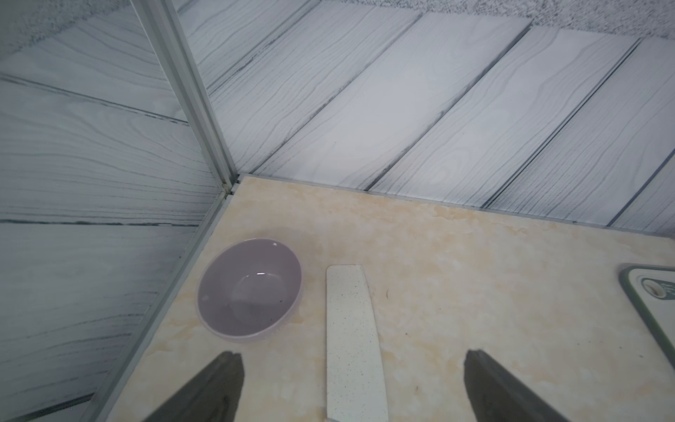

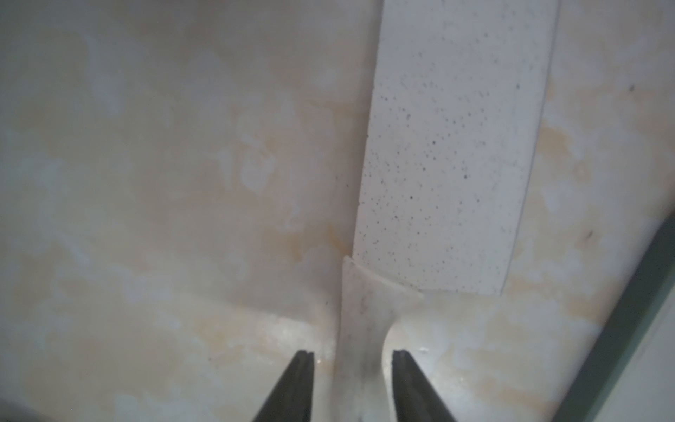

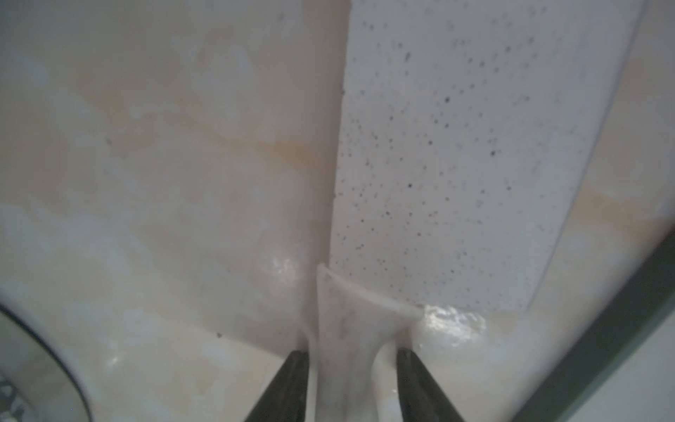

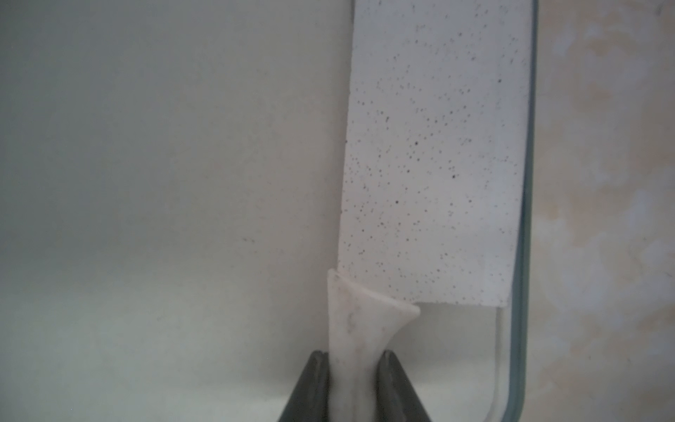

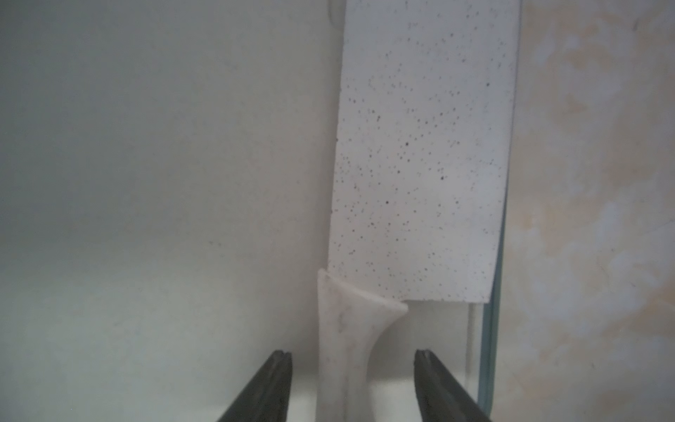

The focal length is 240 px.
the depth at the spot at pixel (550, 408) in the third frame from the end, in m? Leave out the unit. 0.097
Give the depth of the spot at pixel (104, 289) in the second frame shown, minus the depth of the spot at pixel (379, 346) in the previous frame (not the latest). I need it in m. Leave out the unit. 0.029
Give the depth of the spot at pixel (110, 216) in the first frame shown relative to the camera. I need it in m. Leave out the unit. 0.289
